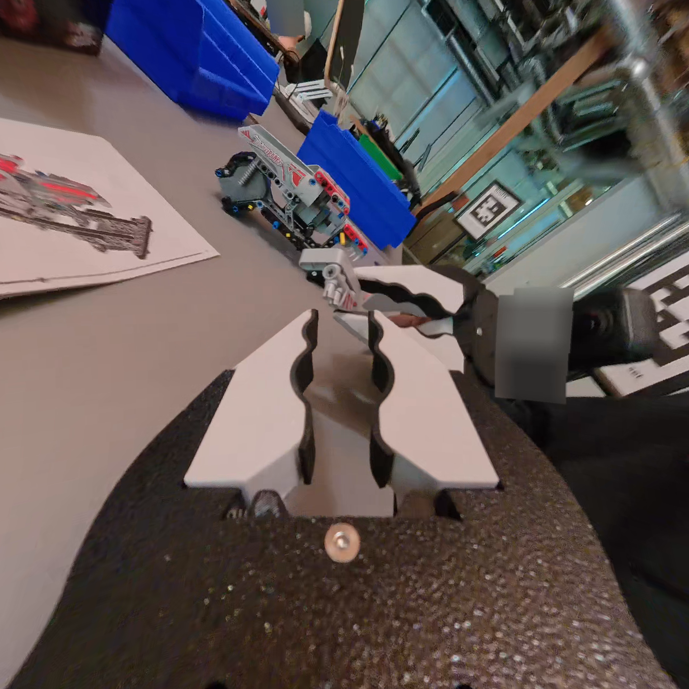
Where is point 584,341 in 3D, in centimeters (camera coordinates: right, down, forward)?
(15.0, -0.2, 18.0)

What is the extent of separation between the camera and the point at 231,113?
1.490ft

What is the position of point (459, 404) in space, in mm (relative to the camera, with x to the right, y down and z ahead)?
(33, 17, 83)

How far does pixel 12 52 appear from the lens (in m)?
0.22

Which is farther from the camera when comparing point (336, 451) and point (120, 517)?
point (336, 451)

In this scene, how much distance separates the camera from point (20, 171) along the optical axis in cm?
16.9

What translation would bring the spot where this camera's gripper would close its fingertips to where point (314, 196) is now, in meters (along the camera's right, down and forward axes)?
(-0.031, -0.136, 0.141)

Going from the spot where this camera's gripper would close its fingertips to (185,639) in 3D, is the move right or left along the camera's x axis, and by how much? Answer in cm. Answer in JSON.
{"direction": "left", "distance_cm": 2.2}

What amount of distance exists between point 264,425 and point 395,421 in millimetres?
35

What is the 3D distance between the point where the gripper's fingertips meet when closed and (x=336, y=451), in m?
0.12

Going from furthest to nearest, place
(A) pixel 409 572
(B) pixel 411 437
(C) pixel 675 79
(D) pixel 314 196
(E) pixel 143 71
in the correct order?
1. (C) pixel 675 79
2. (E) pixel 143 71
3. (D) pixel 314 196
4. (B) pixel 411 437
5. (A) pixel 409 572

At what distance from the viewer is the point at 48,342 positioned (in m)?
0.13

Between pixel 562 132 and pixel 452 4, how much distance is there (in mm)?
2630

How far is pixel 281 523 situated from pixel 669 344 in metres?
0.76

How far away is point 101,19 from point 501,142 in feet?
13.24

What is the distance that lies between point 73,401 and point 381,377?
0.13 m

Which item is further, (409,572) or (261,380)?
(261,380)

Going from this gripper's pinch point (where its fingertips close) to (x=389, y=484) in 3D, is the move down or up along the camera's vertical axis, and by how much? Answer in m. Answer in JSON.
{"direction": "down", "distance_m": 0.051}

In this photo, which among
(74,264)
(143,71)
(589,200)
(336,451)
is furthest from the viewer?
(589,200)

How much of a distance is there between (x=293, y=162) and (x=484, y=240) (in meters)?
5.42

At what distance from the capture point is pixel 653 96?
234.2 centimetres

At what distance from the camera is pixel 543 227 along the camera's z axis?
4444mm

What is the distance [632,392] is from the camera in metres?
0.54

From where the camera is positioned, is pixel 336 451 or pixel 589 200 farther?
pixel 589 200

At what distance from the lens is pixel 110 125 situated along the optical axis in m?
0.25

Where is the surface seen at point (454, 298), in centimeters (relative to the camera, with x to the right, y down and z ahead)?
(7.8, -3.3, 20.5)

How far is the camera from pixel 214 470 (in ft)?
0.21
